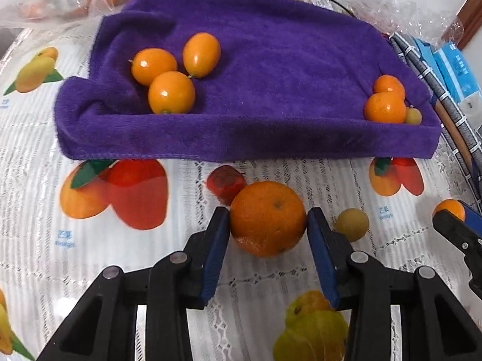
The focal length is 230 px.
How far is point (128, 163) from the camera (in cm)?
13.7
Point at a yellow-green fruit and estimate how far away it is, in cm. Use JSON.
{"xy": [351, 225], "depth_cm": 14.4}
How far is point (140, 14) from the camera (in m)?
0.160
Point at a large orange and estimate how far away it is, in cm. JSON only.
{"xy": [267, 219], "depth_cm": 10.8}
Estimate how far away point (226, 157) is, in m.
0.153
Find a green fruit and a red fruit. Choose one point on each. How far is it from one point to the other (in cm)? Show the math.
Green fruit: pixel (413, 115), depth ≈ 22.4 cm
Red fruit: pixel (226, 183), depth ≈ 13.4 cm
Difference across the image ≈ 19.7 cm
Depth difference = 22.4 − 13.4 = 9.0 cm
Straight-line distance = √(difference across the image² + depth difference²) = √(19.7² + 9.0²) = 21.7 cm
